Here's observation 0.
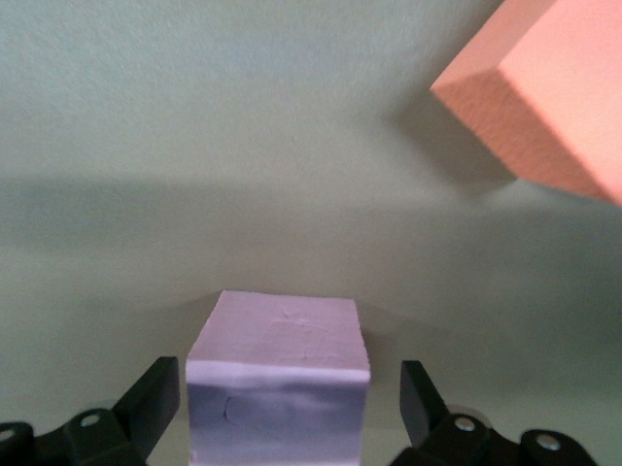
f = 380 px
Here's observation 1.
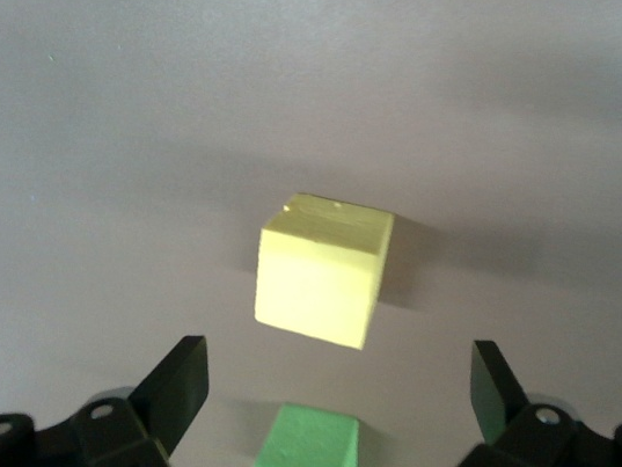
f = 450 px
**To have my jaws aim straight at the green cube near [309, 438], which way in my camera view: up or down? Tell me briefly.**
Down.

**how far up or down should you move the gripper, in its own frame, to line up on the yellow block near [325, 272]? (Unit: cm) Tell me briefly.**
Target offset 1.5 centimeters up.

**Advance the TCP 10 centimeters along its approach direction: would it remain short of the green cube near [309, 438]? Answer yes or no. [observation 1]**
yes

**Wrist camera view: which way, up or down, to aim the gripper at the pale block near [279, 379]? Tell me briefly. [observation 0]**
Should be up.

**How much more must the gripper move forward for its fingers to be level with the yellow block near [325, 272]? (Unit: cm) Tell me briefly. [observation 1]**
7.3 centimeters along the approach axis.

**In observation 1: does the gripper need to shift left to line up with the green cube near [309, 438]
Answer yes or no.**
yes

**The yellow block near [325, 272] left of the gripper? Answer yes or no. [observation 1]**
yes

